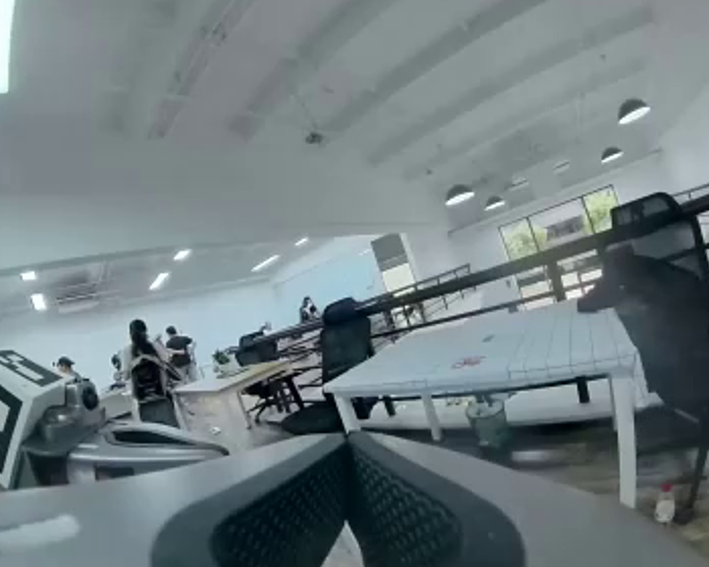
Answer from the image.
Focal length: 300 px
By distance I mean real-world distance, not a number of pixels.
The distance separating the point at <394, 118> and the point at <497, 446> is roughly 461 centimetres.
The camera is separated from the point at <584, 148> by 501 centimetres.
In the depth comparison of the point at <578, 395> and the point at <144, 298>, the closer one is the point at <578, 395>.
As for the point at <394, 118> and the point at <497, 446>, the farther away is the point at <394, 118>.
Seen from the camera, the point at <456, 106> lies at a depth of 441 centimetres.
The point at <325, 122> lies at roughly 416 centimetres from the camera.
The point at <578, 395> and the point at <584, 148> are 583 centimetres apart.
